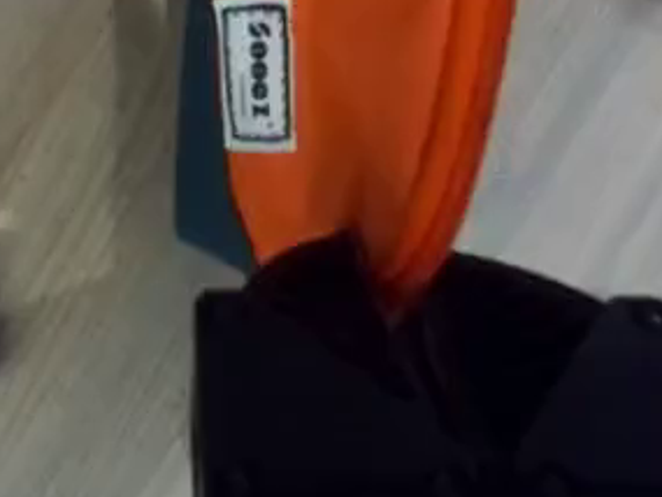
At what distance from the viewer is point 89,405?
0.822ft

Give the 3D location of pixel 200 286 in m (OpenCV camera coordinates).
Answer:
(-0.040, 0.012, 0.259)

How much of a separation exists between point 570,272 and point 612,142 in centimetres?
4.9

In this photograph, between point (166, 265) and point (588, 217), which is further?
point (588, 217)

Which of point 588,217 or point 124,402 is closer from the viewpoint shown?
point 124,402

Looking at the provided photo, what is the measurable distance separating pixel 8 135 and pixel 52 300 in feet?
0.164

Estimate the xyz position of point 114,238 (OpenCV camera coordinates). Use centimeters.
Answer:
(-6.3, -0.3, 24.3)

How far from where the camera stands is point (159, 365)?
0.259 meters

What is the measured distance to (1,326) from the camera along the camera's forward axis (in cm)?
23.3

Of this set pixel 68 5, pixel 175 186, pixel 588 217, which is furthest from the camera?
pixel 588 217

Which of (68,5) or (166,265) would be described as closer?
(68,5)

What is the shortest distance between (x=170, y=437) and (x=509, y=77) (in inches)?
6.41

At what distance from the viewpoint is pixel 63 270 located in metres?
0.238

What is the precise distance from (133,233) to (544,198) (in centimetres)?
14.9

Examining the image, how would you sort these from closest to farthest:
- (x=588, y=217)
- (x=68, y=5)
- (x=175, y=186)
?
1. (x=68, y=5)
2. (x=175, y=186)
3. (x=588, y=217)

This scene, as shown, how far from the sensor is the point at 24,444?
244mm

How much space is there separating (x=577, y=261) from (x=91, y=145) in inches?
7.23

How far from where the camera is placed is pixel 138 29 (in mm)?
233

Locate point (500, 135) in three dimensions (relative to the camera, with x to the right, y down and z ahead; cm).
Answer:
(5.6, -3.8, 30.0)

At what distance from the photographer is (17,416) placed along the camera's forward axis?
0.241 m

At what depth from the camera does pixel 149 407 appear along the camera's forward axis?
26.0cm

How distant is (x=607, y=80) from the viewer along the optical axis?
0.315 m
